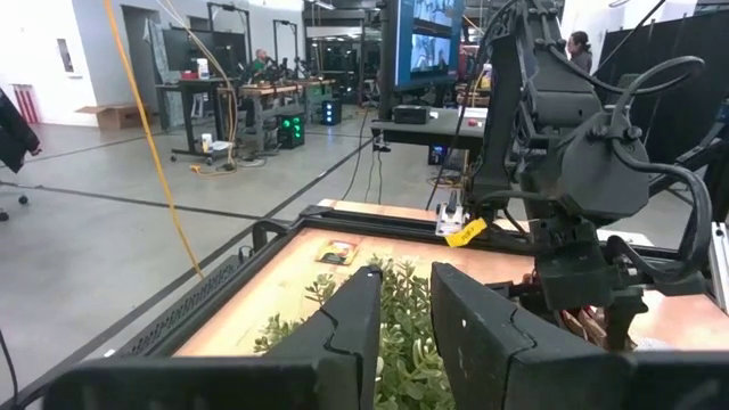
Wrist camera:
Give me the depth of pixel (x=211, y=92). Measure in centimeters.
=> 434.1 cm
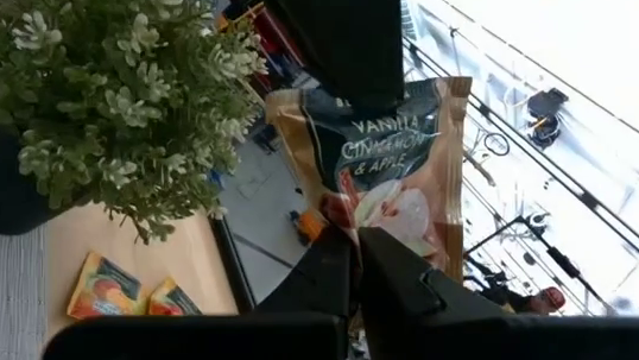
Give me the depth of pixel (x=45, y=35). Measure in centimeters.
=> 17.8 cm
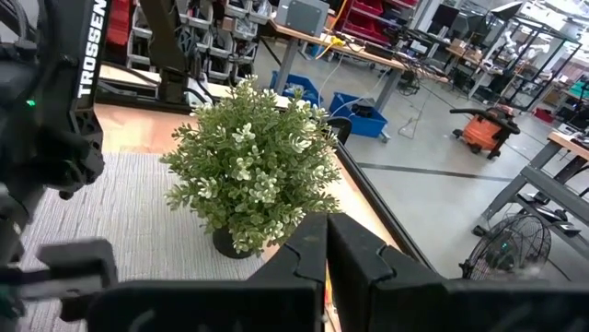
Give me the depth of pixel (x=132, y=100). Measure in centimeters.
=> 56.5 cm
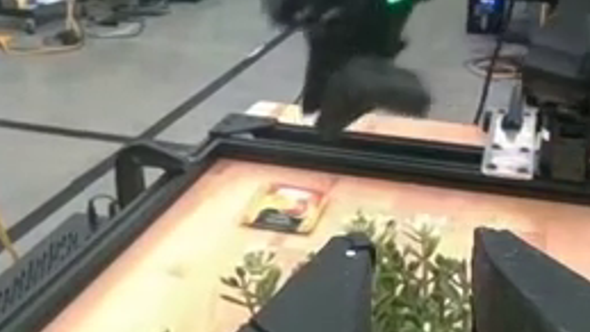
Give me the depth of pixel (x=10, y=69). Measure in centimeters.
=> 384.4 cm
